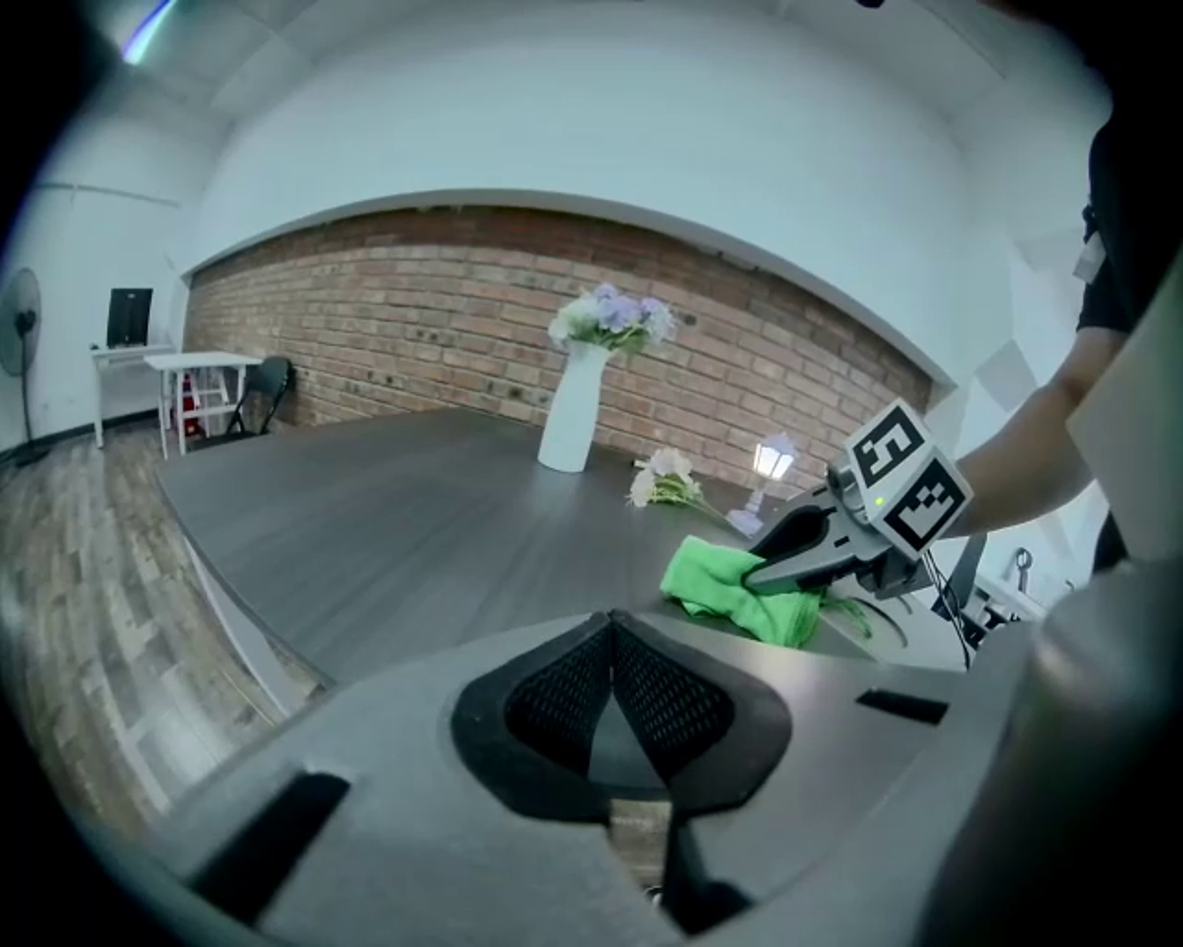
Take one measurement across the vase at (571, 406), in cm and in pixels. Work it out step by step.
True span ~ 8.5 cm
Opposite edges: (553, 402), (598, 413)
Span in the image = sqrt((598 - 553)**2 + (413 - 402)**2) = 46 px
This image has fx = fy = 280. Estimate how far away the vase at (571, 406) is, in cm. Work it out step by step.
Depth = focal length * true span / span in the image = 280 * 8.5 / 46 = 51.7 cm
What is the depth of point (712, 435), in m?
0.829
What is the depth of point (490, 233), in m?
0.714
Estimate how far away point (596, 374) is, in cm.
49.5
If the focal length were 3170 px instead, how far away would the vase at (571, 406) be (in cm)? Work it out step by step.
Depth = focal length * true span / span in the image = 3170 * 8.5 / 46 = 585.8 cm
